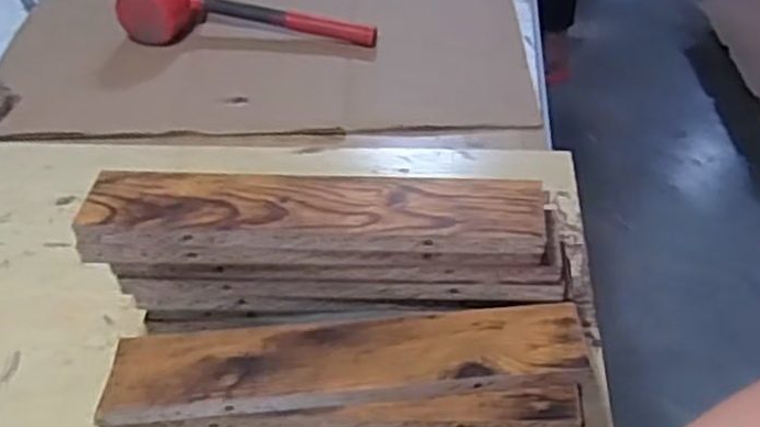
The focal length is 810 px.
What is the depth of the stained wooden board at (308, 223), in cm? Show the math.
Endpoints: (75, 217), (544, 226)
Actual size ≈ 32.0 cm
Size in pixels = √((544 - 75)² + (226 - 217)²) = 469 px
Distance = focal length · actual size / size in pixels = 810 · 32.0 / 469 = 55.3 cm
